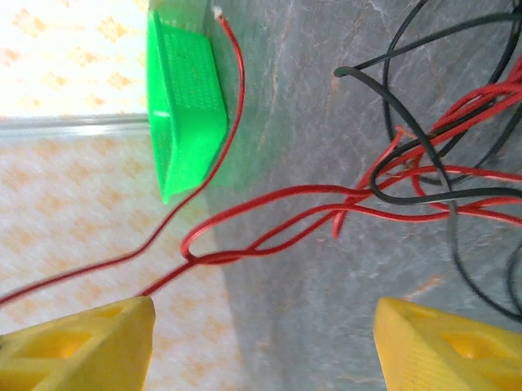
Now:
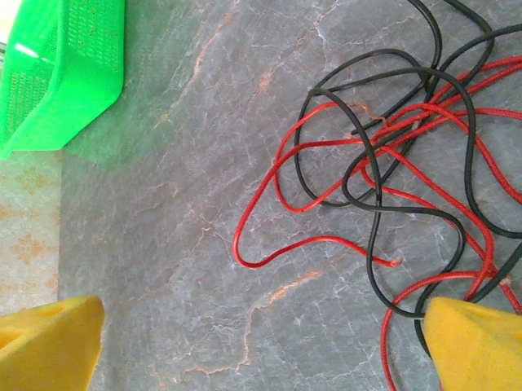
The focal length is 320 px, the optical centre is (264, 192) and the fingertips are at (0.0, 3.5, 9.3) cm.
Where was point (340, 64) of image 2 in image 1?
[397, 33]
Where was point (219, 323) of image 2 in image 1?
[355, 333]
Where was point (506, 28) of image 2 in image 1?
out of view
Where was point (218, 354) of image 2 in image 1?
[361, 364]
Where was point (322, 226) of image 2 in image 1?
[432, 226]
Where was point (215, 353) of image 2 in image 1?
[358, 363]
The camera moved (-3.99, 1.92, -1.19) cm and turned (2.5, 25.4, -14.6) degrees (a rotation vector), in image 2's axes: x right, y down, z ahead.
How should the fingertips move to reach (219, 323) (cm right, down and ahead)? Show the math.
Same point in image 1: (355, 333)
Lens distortion: small
Corrected for the turn = (355, 333) rotated by (-2.5, -25.4, 14.6) degrees = (171, 350)
Parallax in x = 171 - 219 = -48 px
Pixels from centre = 171 - 264 = -93 px
Depth = (focal length * move right - pixels from centre * move ahead) / parallax = (320 * (-3.99) - (-93) * (-1.19)) / (-48) = (-1276.8 - 110.67) / (-48) = -1387.47 / (-48) = 28.9 cm
Right of the camera = (x - centre x) * depth / focal length = (219 - 264) * 28.9 / 320 = -4.1 cm
Down from the camera = (y - centre y) * depth / focal length = (323 - 192) * 28.9 / 320 = 11.8 cm
Offset = (right, down, depth) - fingertips = (-4.1, 11.8, 28.9) - (0.0, 3.5, 9.3) = (-4.1, 8.3, 19.6) cm
Between the fingers? no
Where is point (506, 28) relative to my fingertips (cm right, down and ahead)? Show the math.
Same point in image 1: out of view, so can't triangulate
Estimated depth: about 16.0 cm
Right of the camera: about 12.3 cm
Down from the camera: about -8.3 cm
Offset = (right, down, depth) - fingertips = (12.3, -8.3, 16.0) - (0.0, 3.5, 9.3) = (12.3, -11.8, 6.7) cm
Between the fingers? no
